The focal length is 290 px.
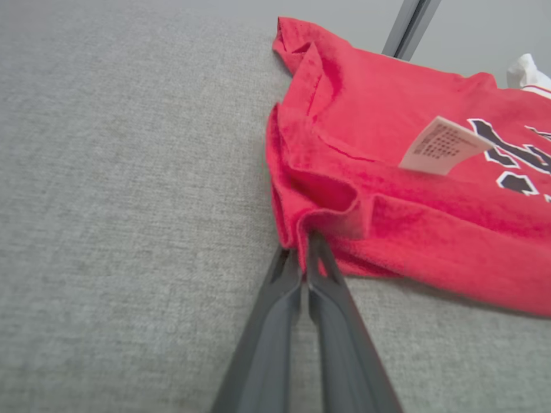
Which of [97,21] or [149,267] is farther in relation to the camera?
[97,21]

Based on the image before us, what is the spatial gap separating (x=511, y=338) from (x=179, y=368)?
12.5cm

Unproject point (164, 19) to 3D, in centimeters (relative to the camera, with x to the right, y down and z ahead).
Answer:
(-8.7, -14.9, 24.2)

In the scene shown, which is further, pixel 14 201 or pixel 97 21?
pixel 97 21

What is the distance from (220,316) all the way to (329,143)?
0.335 ft

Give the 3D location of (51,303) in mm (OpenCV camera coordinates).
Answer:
(-66, 29, 91)

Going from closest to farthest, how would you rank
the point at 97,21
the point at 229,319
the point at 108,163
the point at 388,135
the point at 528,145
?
the point at 229,319 → the point at 108,163 → the point at 388,135 → the point at 528,145 → the point at 97,21

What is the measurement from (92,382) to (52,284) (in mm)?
34

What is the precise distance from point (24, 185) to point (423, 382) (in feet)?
0.526

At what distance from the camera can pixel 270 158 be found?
13.0 cm

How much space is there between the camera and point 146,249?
10.5 cm

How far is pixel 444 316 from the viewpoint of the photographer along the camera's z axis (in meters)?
0.105

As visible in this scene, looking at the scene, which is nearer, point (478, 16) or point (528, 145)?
point (528, 145)

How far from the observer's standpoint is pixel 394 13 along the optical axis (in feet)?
1.817

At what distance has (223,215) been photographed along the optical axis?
11.9cm

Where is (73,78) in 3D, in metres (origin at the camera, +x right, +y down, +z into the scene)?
(-0.106, -0.067, 0.163)

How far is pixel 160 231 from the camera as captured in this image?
11.0 cm

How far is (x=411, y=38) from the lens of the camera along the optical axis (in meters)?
0.577

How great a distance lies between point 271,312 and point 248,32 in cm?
26.0

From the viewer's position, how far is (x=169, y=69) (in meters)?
0.184

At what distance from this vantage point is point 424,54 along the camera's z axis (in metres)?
0.587

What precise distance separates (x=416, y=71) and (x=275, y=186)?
0.219 metres

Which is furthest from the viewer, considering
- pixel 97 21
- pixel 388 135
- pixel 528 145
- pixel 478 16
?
pixel 478 16
